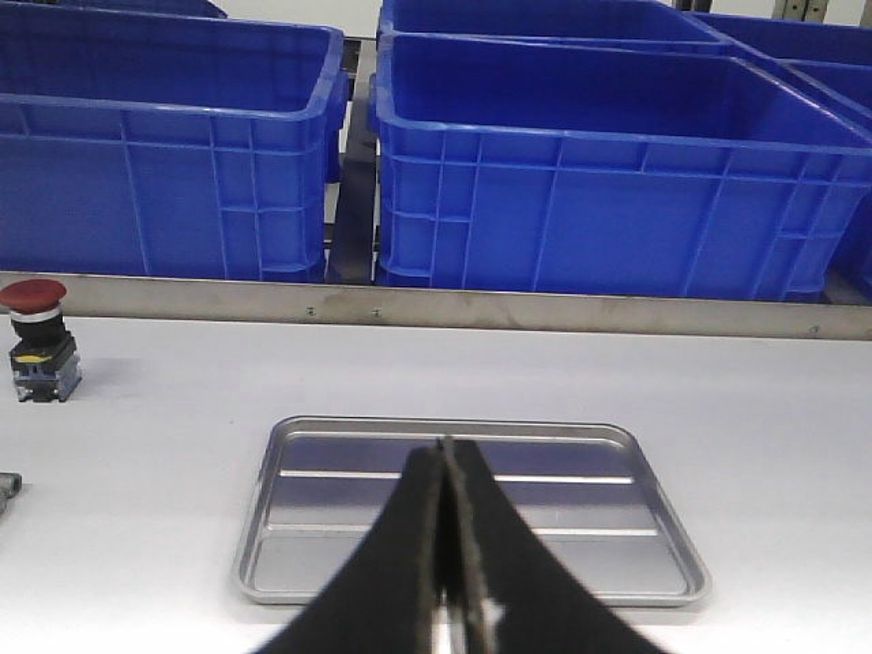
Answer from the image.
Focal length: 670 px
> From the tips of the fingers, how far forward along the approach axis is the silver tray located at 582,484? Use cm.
25.1 centimetres along the approach axis.
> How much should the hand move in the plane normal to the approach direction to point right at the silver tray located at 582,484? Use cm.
Go 8.7 centimetres to the right and 17.2 centimetres down.
